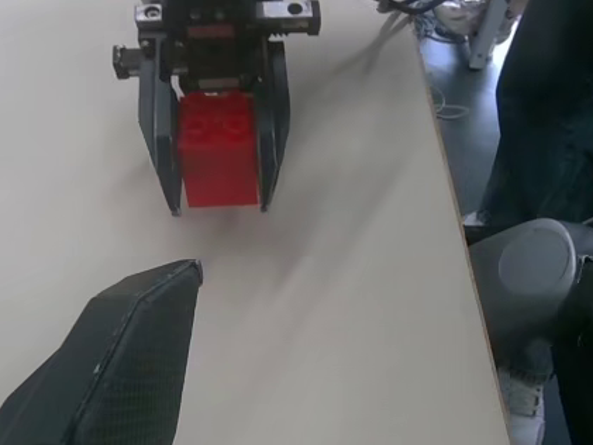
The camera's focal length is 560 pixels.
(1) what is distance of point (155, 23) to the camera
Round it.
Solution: 23cm
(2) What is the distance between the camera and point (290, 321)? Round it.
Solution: 23cm
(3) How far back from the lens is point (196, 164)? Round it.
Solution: 23cm
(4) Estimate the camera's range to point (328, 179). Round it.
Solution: 27cm
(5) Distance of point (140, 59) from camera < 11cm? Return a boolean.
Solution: False
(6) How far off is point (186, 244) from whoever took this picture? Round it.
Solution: 25cm
